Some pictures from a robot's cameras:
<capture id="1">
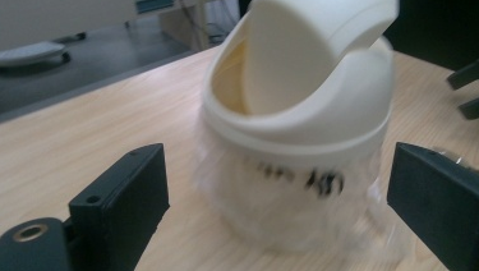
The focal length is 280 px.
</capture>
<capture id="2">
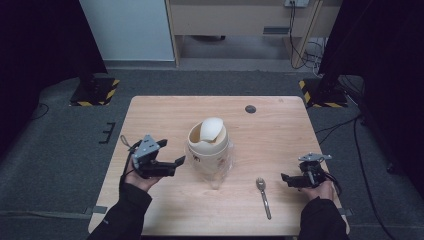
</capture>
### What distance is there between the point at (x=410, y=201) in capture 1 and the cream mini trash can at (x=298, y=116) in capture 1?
7.2 cm

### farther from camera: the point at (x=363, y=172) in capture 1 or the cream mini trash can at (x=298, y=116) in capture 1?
the point at (x=363, y=172) in capture 1

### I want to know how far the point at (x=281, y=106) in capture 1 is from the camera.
18.4 cm

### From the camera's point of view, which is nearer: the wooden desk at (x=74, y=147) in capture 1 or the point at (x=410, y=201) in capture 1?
the point at (x=410, y=201) in capture 1

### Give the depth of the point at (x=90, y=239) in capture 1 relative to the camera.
6.5 cm

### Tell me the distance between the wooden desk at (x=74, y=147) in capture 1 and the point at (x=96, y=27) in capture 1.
123.9 cm

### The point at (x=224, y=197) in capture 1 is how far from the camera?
19.7 cm

